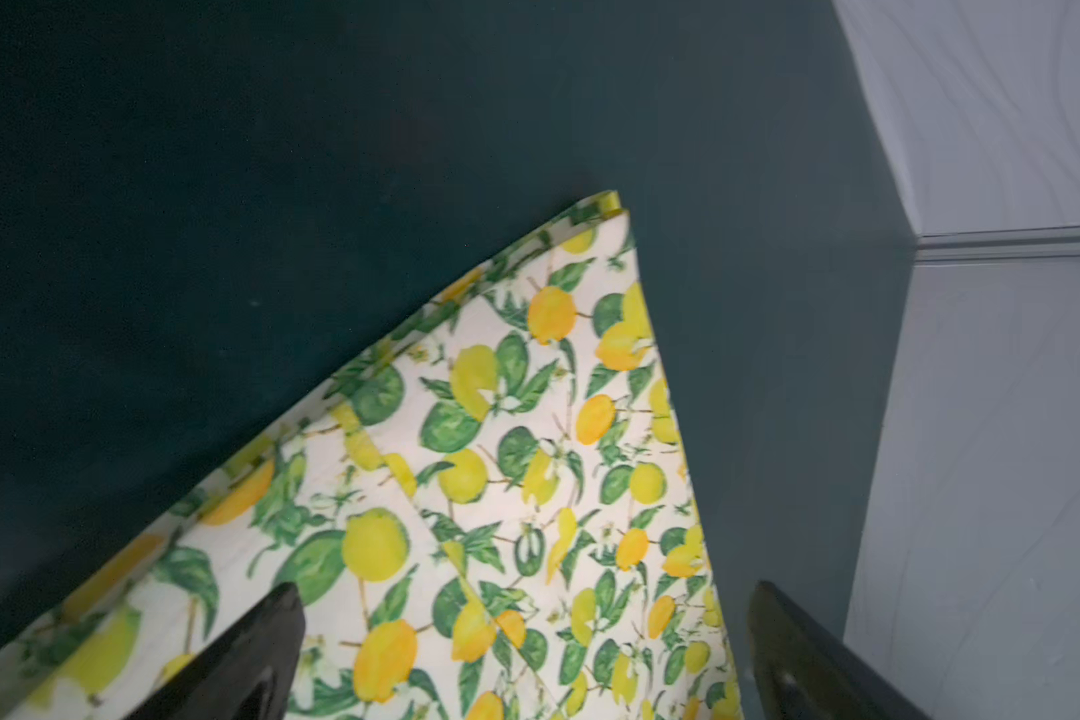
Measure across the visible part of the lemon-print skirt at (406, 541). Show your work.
Actual size ≈ 24.7 cm
Edge pixels: (24, 631), (688, 476)
Size in pixels = √((688 - 24)² + (631 - 476)²) = 682 px
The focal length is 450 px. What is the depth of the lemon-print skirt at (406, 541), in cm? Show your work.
Depth = focal length · actual size / size in pixels = 450 · 24.7 / 682 = 16.3 cm
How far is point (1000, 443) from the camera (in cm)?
51.5
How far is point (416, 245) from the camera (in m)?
0.154
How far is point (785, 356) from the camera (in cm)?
35.5
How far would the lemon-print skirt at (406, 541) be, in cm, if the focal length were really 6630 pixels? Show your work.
Depth = focal length · actual size / size in pixels = 6630 · 24.7 / 682 = 240.1 cm
